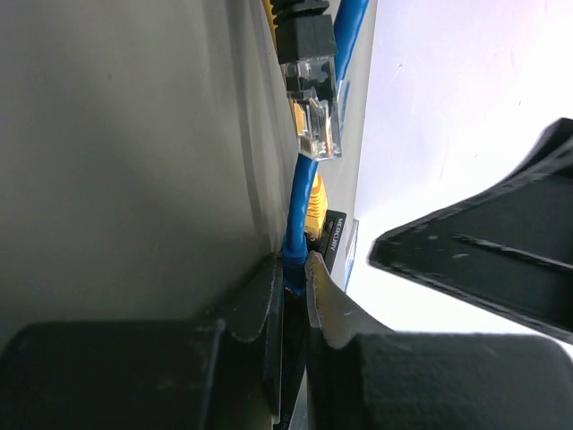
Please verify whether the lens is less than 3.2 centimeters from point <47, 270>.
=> No.
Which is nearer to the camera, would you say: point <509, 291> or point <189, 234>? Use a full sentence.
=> From the camera's viewpoint, the closer of point <509, 291> and point <189, 234> is point <189, 234>.
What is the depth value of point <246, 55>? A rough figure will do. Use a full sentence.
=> Looking through the camera, point <246, 55> is about 10 centimeters away.
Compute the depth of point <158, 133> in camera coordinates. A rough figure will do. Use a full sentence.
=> Seen from the camera, point <158, 133> lies at a depth of 7 centimeters.
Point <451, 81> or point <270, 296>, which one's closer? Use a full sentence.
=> Of point <270, 296> and point <451, 81>, nearest the camera position is point <270, 296>.
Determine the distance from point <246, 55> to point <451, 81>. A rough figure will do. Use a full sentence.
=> The segment joining point <246, 55> and point <451, 81> has a length of 38 centimeters.
